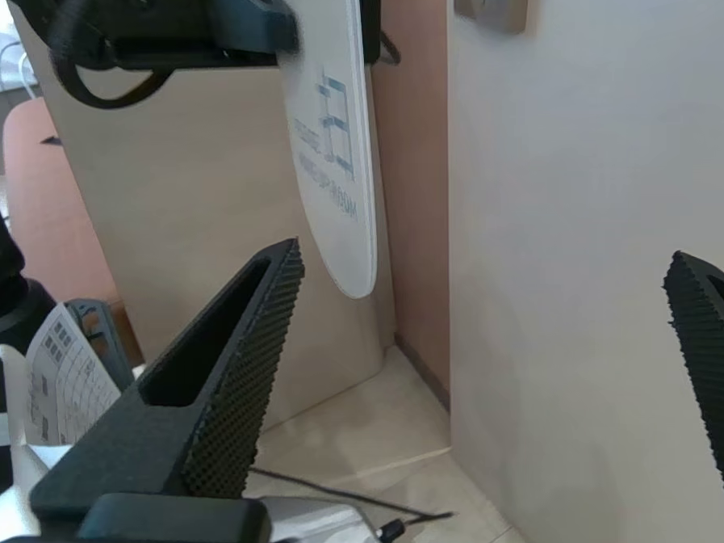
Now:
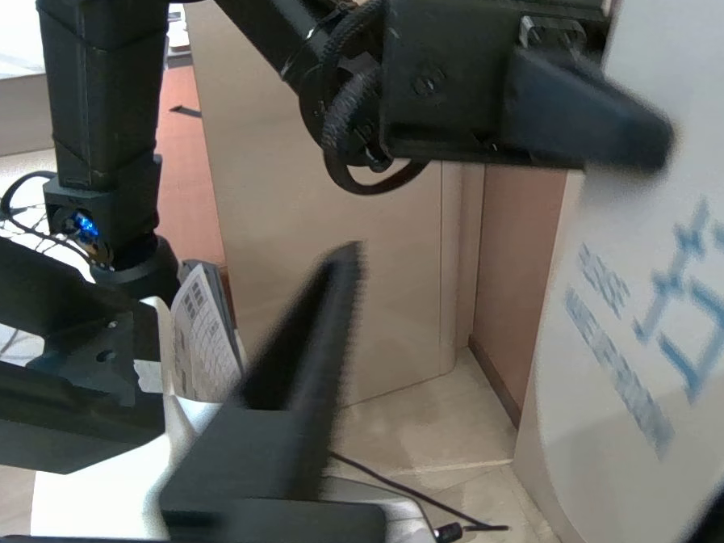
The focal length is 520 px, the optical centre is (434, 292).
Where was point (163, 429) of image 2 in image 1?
[11, 482]
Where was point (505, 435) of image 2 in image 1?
[441, 423]
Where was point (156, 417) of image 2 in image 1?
[1, 472]
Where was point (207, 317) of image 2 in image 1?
[80, 357]
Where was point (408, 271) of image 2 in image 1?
[319, 278]
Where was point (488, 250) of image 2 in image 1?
[398, 246]
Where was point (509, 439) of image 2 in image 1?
[445, 426]
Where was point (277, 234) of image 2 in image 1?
[172, 260]
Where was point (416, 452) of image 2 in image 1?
[356, 457]
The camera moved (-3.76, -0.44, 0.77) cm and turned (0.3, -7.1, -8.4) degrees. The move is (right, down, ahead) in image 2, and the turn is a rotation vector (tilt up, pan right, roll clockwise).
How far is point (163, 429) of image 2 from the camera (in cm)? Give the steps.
Same point in image 1: (11, 482)
Lens distortion: small
Without the rotation = (11, 482) rotated by (-0.3, 7.1, 8.4) degrees = (88, 414)
Disparity in x = 88 - 163 = -75 px
Pixels from centre = 88 - 434 = -346 px
Depth = (focal length * move right - pixels from centre * move ahead) / disparity = (520 * (-3.76) - (-346) * 0.77) / (-75) = (-1955.2 - (-266.42)) / (-75) = -1688.78 / (-75) = 22.5 cm
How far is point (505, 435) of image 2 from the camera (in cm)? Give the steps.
Same point in image 1: (441, 423)
Lens distortion: small
Without the rotation = (441, 423) rotated by (-0.3, 7.1, 8.4) degrees = (486, 431)
Disparity in x = 486 - 505 = -19 px
Pixels from centre = 486 - 434 = 52 px
Depth = (focal length * move right - pixels from centre * move ahead) / disparity = (520 * (-3.76) - 52 * 0.77) / (-19) = (-1955.2 - 40.04) / (-19) = -1995.24 / (-19) = 105.0 cm
